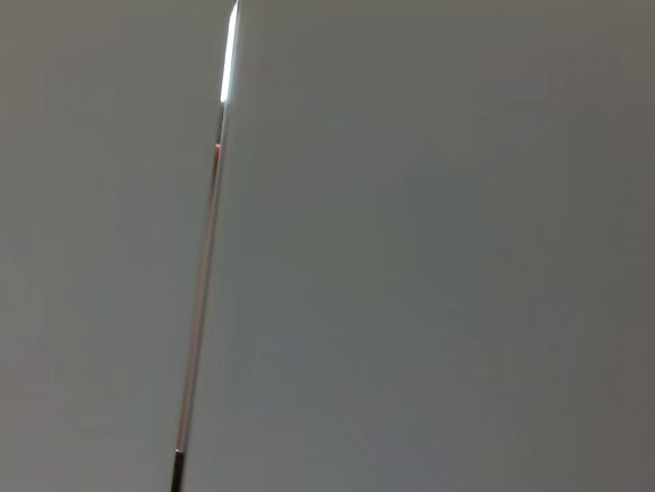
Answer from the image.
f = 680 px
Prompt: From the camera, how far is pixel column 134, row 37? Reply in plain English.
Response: Pixel column 134, row 37 appears at a camera distance of 44.1 centimeters.

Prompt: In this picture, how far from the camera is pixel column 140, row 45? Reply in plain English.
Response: The distance from the camera to pixel column 140, row 45 comes out to 44.0 centimeters.

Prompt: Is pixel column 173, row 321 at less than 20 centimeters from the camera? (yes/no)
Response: No

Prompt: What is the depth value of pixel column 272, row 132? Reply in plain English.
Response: Pixel column 272, row 132 has a depth from the camera of 44.0 centimeters.

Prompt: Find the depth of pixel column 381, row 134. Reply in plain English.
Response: Along the camera's viewing axis, pixel column 381, row 134 is 44.8 centimeters out.

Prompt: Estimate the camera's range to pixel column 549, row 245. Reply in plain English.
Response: The estimated depth of pixel column 549, row 245 from the camera is 45.8 centimeters.

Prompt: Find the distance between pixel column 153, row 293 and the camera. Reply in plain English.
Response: The camera depth at pixel column 153, row 293 is 41.9 centimeters.

